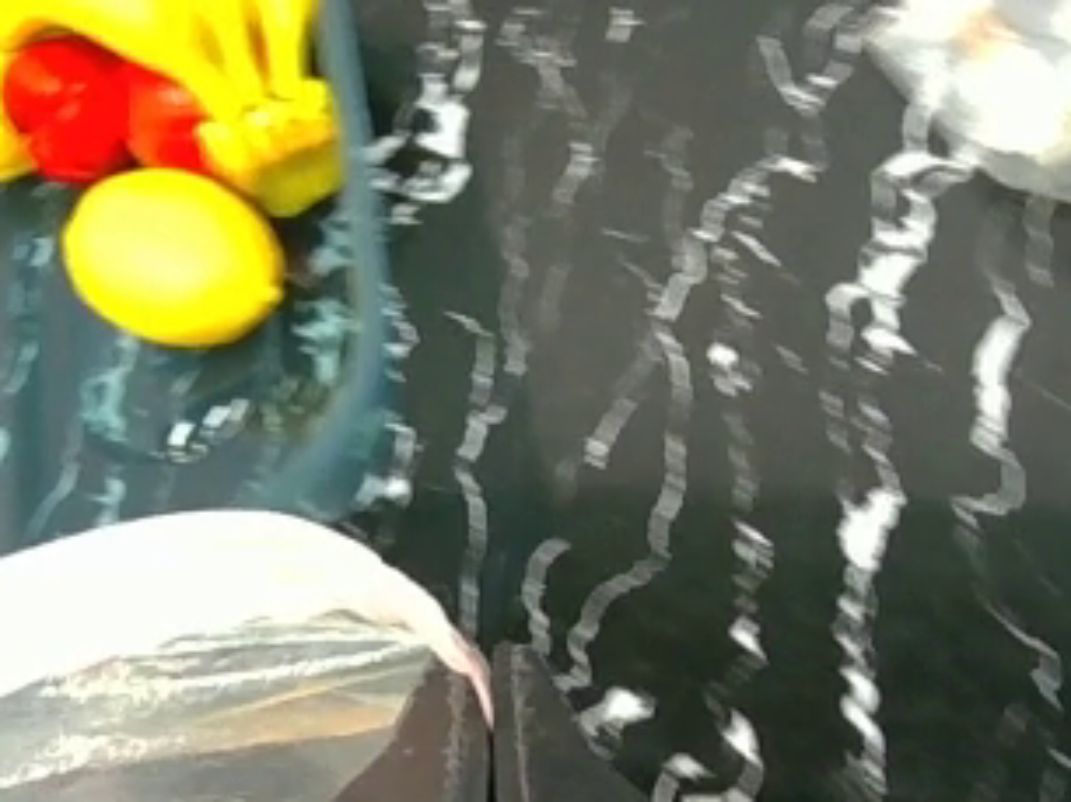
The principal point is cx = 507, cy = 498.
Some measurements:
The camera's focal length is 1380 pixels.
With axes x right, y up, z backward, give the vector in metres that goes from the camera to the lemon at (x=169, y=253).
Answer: [-0.127, 0.092, -0.514]
